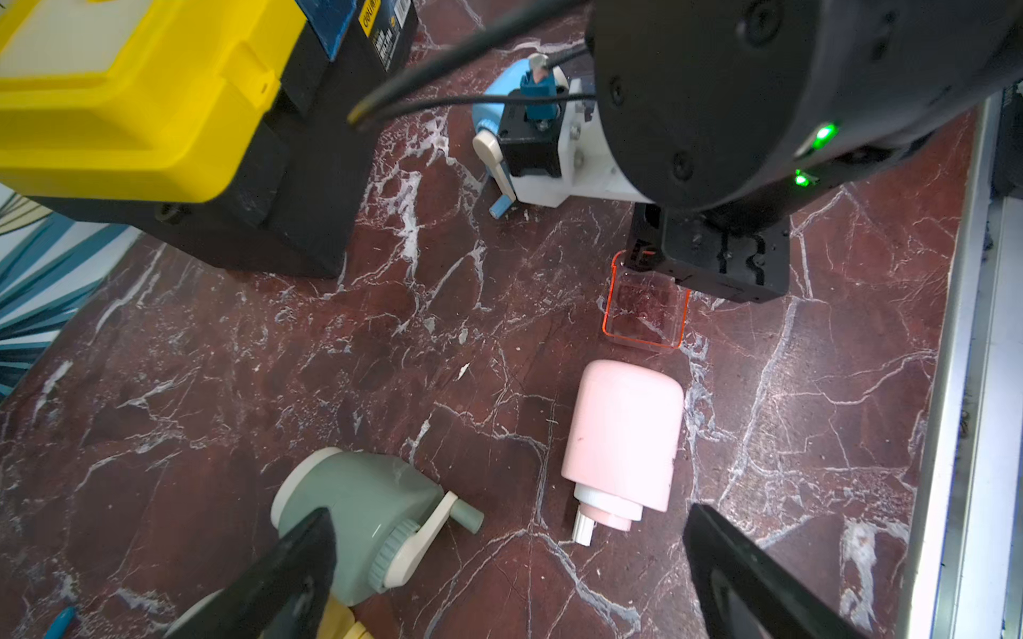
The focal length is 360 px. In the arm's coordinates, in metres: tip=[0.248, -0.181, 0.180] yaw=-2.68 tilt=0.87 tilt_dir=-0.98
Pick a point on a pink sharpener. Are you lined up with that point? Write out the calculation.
Pink sharpener: at (630, 402)
Spot straight below the gripper: (548, 492)
Offset right in the picture: about 0.049 m
Offset up in the picture: about 0.043 m
Picture right, in the arm's axes = (cos(yaw), sin(yaw)) = (cos(-2.68), sin(-2.68)) = (-0.895, -0.445)
Picture up, in the arm's axes = (-sin(yaw), cos(yaw)) = (0.445, -0.895)
Move = offset right * picture right + offset up * picture up = 0.049 * (-0.895, -0.445) + 0.043 * (0.445, -0.895) = (-0.025, -0.060) m
Target = tip + move = (0.248, -0.181) + (-0.025, -0.060) = (0.223, -0.241) m
Distance to move = sqrt((-0.025)^2 + (-0.060)^2) = 0.065 m
Lined up (within 0.02 m)? 0.065 >= 0.02, so no
